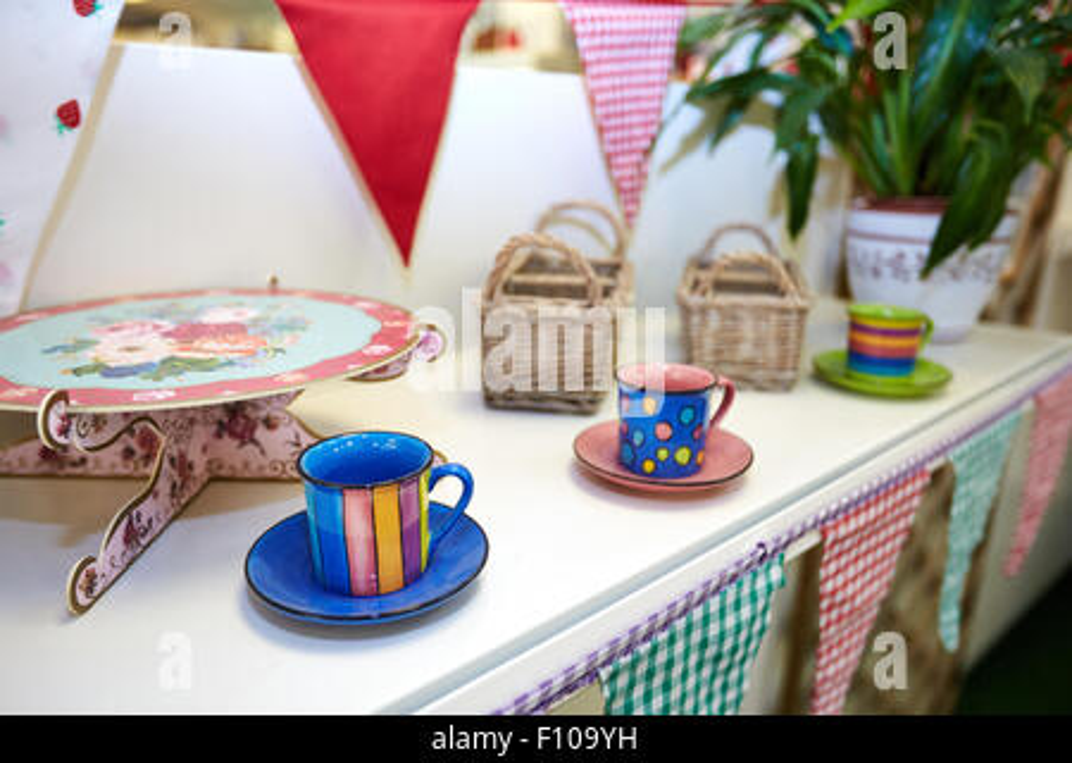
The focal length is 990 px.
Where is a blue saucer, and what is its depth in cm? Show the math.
Location: (337, 609)
Opposite edges: (246, 580), (482, 568)
Span in the image = √((482 - 246)² + (580 - 568)²) = 236 px
Physical span ≈ 12.7 cm
Distance from the camera = focal length × physical span / span in the image = 990 × 12.7 / 236 = 53.3 cm
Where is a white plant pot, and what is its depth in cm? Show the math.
Location: (906, 256)
Opposite edges: (846, 230), (992, 292)
Span in the image = √((992 - 846)² + (292 - 230)²) = 159 px
Physical span ≈ 16.1 cm
Distance from the camera = focal length × physical span / span in the image = 990 × 16.1 / 159 = 100.2 cm
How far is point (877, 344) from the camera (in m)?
0.838
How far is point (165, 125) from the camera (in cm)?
74.9
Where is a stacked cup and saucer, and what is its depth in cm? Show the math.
Location: (368, 535)
Opposite edges: (251, 587), (472, 487)
Span in the image = √((472 - 251)² + (587 - 487)²) = 243 px
Physical span ≈ 12.9 cm
Distance from the camera = focal length × physical span / span in the image = 990 × 12.9 / 243 = 52.6 cm
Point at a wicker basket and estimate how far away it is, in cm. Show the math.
Location: (546, 327)
Opposite edges: (537, 234), (553, 408)
Span in the image = √((553 - 537)² + (408 - 234)²) = 175 px
Physical span ≈ 13.4 cm
Distance from the camera = focal length × physical span / span in the image = 990 × 13.4 / 175 = 75.8 cm
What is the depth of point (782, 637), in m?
0.774
